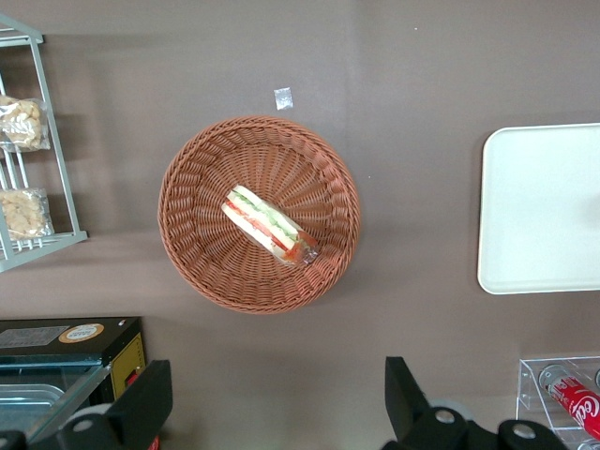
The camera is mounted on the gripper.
the round reddish-brown wicker basket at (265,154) forward distance from tips along the gripper's pointing direction = 41.6 cm.
the round reddish-brown wicker basket lateral offset from the fingertips = 4.2 cm to the left.
the sandwich separation from fingertips = 35.3 cm.
